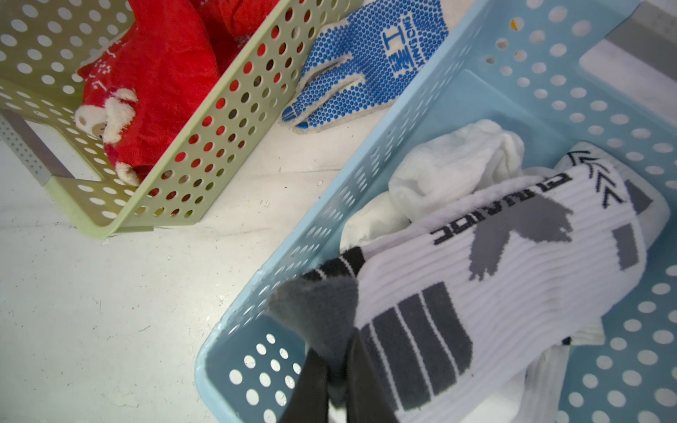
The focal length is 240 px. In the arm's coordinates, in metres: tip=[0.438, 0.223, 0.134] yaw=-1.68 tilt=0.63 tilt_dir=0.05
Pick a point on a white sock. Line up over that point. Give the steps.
White sock: pixel (469, 159)
Where the gripper would land: (335, 342)
Gap right in the picture: about 0.076 m
Gap up in the picture: about 0.085 m
Picture right, in the arm's axes = (cos(yaw), sin(yaw)) = (cos(-1.68), sin(-1.68)) = (-0.109, -0.994)
Picture up, in the arm's axes = (-sin(yaw), cos(yaw)) = (0.994, -0.109)
Move = gap right * picture right + gap up * picture up = 0.076 * (-0.109, -0.994) + 0.085 * (0.994, -0.109) = (0.076, -0.085) m
New position = tip + move = (0.438, 0.223) + (0.076, -0.085) = (0.514, 0.138) m
Distance to move = sqrt(0.076^2 + (-0.085)^2) = 0.114 m
Lined up before the move (within 0.02 m)? 0.114 >= 0.02, so no
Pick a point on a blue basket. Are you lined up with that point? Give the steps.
Blue basket: pixel (537, 94)
Where the gripper would land: (335, 342)
Gap right in the picture: about 0.143 m
Gap up in the picture: about 0.142 m
Picture right, in the arm's axes = (cos(yaw), sin(yaw)) = (cos(-1.68), sin(-1.68)) = (-0.109, -0.994)
Picture up, in the arm's axes = (-sin(yaw), cos(yaw)) = (0.994, -0.109)
Move = gap right * picture right + gap up * picture up = 0.143 * (-0.109, -0.994) + 0.142 * (0.994, -0.109) = (0.126, -0.158) m
New position = tip + move = (0.438, 0.223) + (0.126, -0.158) = (0.564, 0.065) m
Distance to move = sqrt(0.126^2 + (-0.158)^2) = 0.202 m
Lined up (within 0.02 m)? 0.202 >= 0.02, so no
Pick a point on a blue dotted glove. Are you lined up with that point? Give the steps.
Blue dotted glove: pixel (370, 51)
Where the gripper would land: (335, 342)
Gap right in the picture: about 0.020 m
Gap up in the picture: about 0.202 m
Picture right, in the arm's axes = (cos(yaw), sin(yaw)) = (cos(-1.68), sin(-1.68)) = (-0.109, -0.994)
Picture up, in the arm's axes = (-sin(yaw), cos(yaw)) = (0.994, -0.109)
Move = gap right * picture right + gap up * picture up = 0.020 * (-0.109, -0.994) + 0.202 * (0.994, -0.109) = (0.199, -0.042) m
New position = tip + move = (0.438, 0.223) + (0.199, -0.042) = (0.637, 0.181) m
Distance to move = sqrt(0.199^2 + (-0.042)^2) = 0.203 m
Lined up (within 0.02 m)? 0.203 >= 0.02, so no
